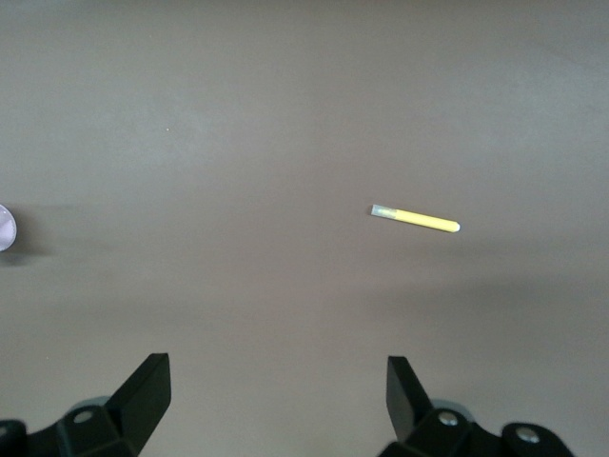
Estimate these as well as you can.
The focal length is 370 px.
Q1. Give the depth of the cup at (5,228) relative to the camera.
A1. 55.3 cm

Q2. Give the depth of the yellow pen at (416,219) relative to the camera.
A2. 55.2 cm

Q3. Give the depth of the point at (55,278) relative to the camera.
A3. 59.1 cm

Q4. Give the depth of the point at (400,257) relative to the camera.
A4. 56.7 cm

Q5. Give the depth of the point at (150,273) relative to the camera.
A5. 58.5 cm

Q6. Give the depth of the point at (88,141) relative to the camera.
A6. 55.5 cm

